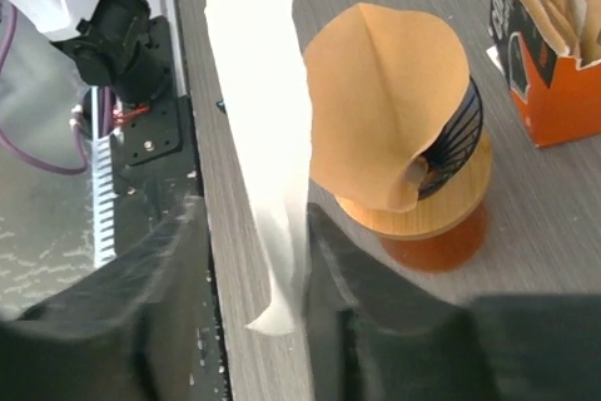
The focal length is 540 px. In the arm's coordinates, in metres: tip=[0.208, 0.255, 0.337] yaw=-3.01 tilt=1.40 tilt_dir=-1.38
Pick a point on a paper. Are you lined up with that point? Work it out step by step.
Paper: pixel (254, 45)
Spot straight below the gripper: (400, 366)
Offset right in the picture ~ 0.017 m (measured in the arm's xy plane; from this camera angle, the point appears left of the landing spot)
Offset up in the picture ~ 0.021 m
Picture right, in the arm's axes = (cos(yaw), sin(yaw)) = (cos(-3.01), sin(-3.01)) = (-0.991, -0.131)
Picture up, in the arm's axes = (-sin(yaw), cos(yaw)) = (0.131, -0.991)
Move = offset right * picture right + offset up * picture up = 0.017 * (-0.991, -0.131) + 0.021 * (0.131, -0.991) = (-0.014, -0.023) m
New position = tip + move = (0.208, 0.255) + (-0.014, -0.023) = (0.194, 0.232) m
Distance to move = sqrt((-0.014)**2 + (-0.023)**2) = 0.027 m
Lined up (within 0.02 m)? 0.027 >= 0.02, so no
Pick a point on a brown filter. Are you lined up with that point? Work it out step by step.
Brown filter: pixel (383, 55)
Spot straight below the gripper: (400, 366)
Offset right in the picture ~ 0.034 m (measured in the arm's xy plane; from this camera angle, the point appears left of the landing spot)
Offset up in the picture ~ 0.140 m
Picture right, in the arm's axes = (cos(yaw), sin(yaw)) = (cos(-3.01), sin(-3.01)) = (-0.991, -0.131)
Picture up, in the arm's axes = (-sin(yaw), cos(yaw)) = (0.131, -0.991)
Move = offset right * picture right + offset up * picture up = 0.034 * (-0.991, -0.131) + 0.140 * (0.131, -0.991) = (-0.015, -0.143) m
New position = tip + move = (0.208, 0.255) + (-0.015, -0.143) = (0.193, 0.112) m
Distance to move = sqrt((-0.015)**2 + (-0.143)**2) = 0.144 m
Lined up (within 0.02 m)? 0.144 >= 0.02, so no
